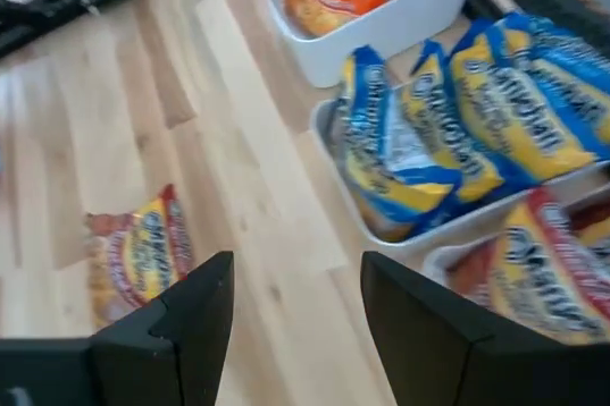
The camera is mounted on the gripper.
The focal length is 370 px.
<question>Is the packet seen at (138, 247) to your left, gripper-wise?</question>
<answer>yep</answer>
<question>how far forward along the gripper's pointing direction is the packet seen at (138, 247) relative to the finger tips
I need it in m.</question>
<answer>0.223</answer>
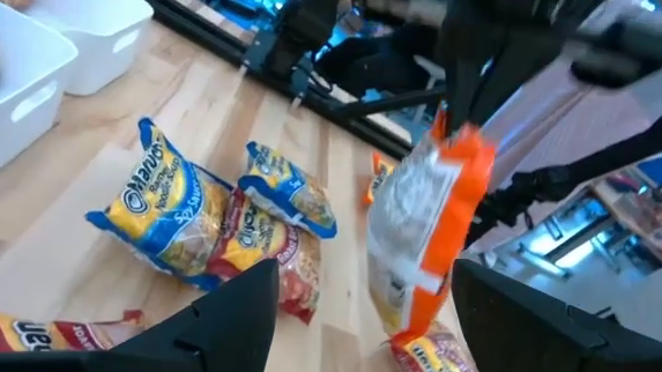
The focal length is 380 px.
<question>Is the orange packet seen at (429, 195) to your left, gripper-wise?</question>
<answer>nope</answer>
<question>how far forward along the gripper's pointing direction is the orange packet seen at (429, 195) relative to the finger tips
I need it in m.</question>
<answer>0.108</answer>
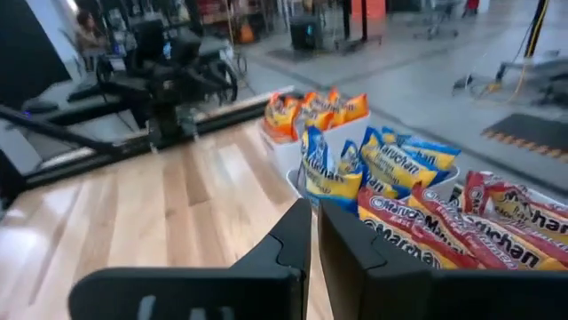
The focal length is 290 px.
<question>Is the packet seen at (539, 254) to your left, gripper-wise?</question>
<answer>nope</answer>
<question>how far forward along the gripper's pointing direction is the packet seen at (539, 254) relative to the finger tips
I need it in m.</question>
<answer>0.074</answer>
